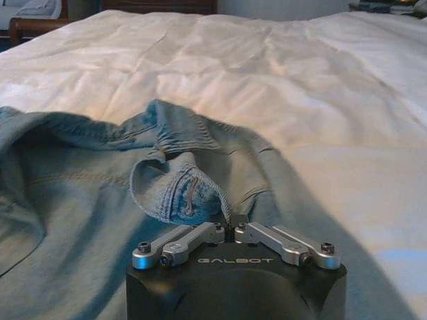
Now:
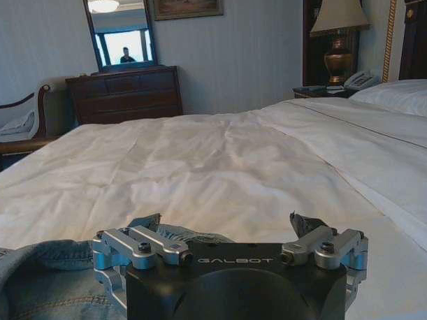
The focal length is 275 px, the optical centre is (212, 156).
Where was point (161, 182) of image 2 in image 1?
[191, 77]
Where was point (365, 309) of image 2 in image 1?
[415, 237]
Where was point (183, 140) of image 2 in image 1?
[217, 40]
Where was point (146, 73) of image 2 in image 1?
out of view
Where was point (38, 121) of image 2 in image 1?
[61, 3]
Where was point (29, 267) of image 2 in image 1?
[46, 135]
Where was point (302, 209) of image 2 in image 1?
[350, 128]
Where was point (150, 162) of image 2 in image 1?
[180, 56]
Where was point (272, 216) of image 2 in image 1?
[313, 130]
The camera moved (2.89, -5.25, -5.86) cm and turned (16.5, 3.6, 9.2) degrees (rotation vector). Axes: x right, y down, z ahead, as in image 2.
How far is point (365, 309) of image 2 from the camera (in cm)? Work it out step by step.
Same point in image 1: (415, 237)
Lens distortion: small
Corrected for the turn = (415, 237) rotated by (-16.5, -3.6, -9.2) degrees = (428, 290)
Disparity in x = 428 - 365 = 63 px
Pixels from centre = 428 - 212 = 216 px
Depth = (focal length × move right - pixels from centre × move ahead) / disparity = (275 × 2.89 - 216 × (-5.86)) / 63 = (794.75 - (-1265.76)) / 63 = 2060.51 / 63 = 32.7 cm
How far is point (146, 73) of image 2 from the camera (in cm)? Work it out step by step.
Same point in image 1: out of view, so can't triangulate
Depth ≈ 284.8 cm
